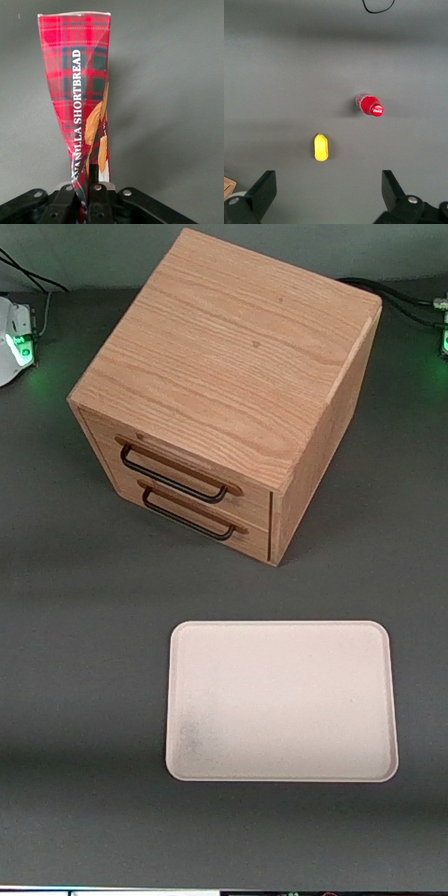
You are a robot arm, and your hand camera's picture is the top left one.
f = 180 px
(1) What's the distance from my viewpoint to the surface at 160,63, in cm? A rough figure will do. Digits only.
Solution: 25
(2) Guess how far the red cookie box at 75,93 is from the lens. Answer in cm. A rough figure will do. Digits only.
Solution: 9
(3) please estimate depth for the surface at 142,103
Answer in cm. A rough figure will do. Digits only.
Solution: 25
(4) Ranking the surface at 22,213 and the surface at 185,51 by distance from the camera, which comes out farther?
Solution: surface at 185,51
